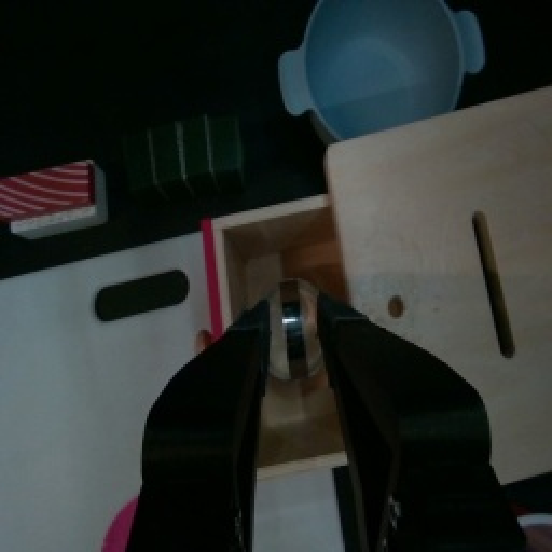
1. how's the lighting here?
Dim, quite dark overall.
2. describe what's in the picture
A black two-fingered gripper holds a roundish shiny object over an open wooden compartment, with a blue two-handled bowl, a green block-like item and a red-and-white patterned item on a dark surface nearby.
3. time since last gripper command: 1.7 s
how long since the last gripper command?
It's been 1.7 s since the last gripper command.
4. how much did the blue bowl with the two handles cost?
Can't tell the price of the bowl from a photo.
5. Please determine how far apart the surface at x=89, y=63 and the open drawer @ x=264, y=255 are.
8.7 inches.
